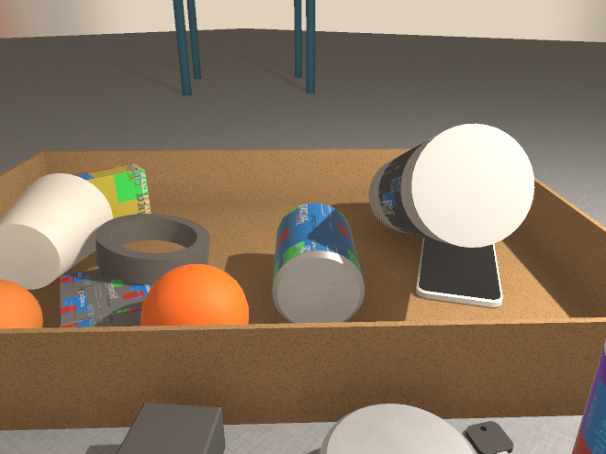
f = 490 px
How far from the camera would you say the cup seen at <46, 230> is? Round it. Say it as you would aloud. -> Forty centimetres
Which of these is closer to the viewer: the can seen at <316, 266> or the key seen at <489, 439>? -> The key
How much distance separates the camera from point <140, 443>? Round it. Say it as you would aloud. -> Twenty-seven centimetres
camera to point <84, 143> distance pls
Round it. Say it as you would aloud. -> Ninety-eight centimetres
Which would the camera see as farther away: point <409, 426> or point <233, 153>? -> Point <233, 153>
